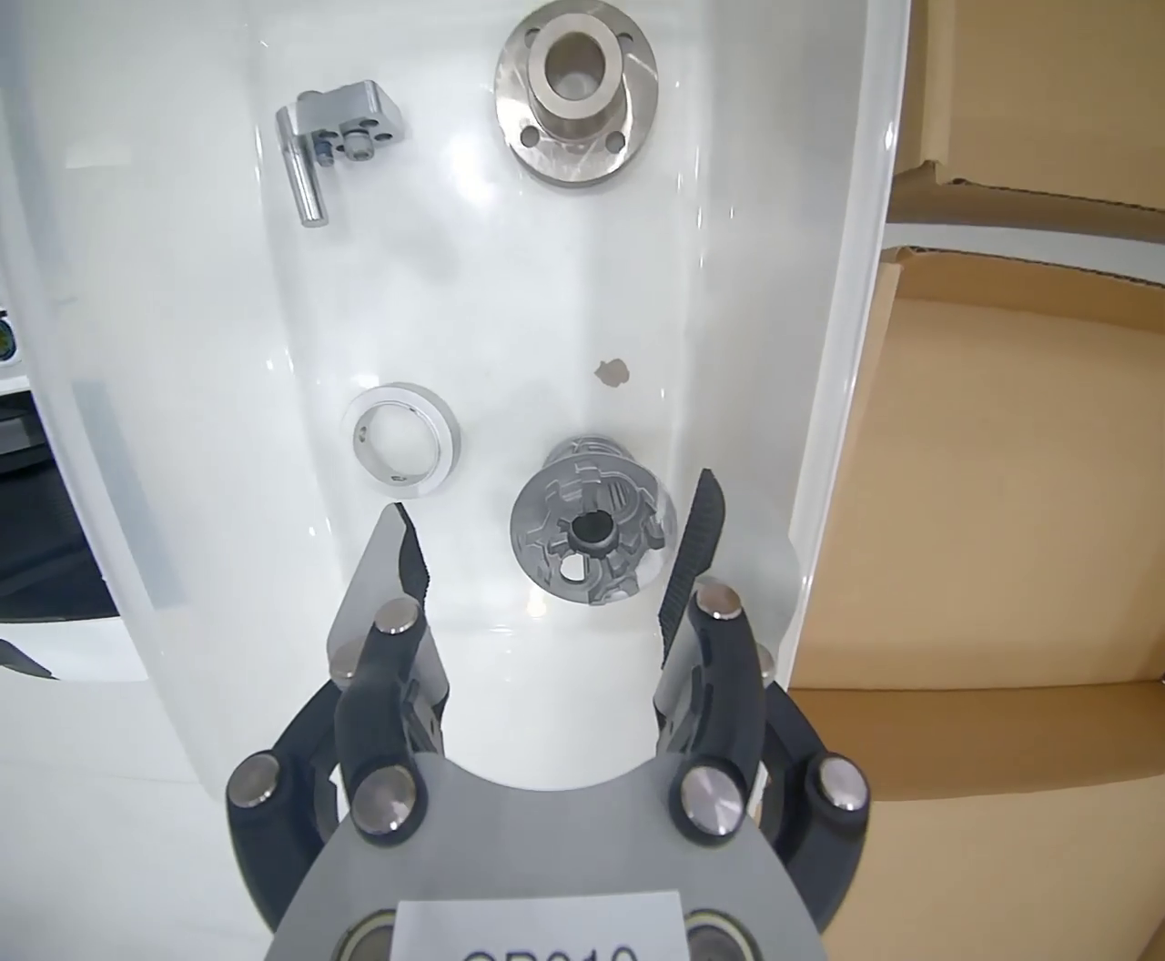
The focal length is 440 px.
the toothed hub @ (592, 547) width across = 5.9cm
the toothed hub @ (592, 547) distance from lens = 15.7cm
range the tray @ (846, 273) to the toothed hub @ (592, 547) = 11.0cm
